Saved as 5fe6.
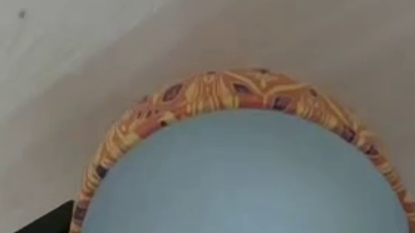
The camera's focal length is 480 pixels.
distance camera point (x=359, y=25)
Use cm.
Depth: 10.5 cm.
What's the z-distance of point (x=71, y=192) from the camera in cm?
Depth: 11.8 cm.
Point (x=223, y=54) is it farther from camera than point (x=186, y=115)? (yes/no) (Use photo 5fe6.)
yes
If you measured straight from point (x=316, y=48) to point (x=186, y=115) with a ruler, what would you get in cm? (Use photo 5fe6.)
About 4.5 cm apart.
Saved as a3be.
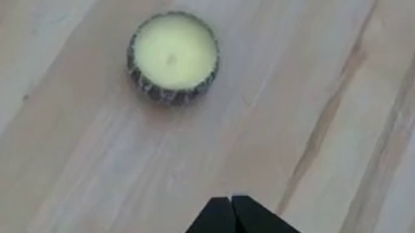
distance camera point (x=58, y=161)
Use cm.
That's 31.9 cm.
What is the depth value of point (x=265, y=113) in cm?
That's 35.8 cm.
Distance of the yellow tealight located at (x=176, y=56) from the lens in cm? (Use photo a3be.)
The yellow tealight located at (x=176, y=56) sits about 32.6 cm away.
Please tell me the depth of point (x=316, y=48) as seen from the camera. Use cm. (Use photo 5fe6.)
10.6 cm, roughly.
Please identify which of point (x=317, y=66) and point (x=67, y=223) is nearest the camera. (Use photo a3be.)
Point (x=67, y=223), it seems.
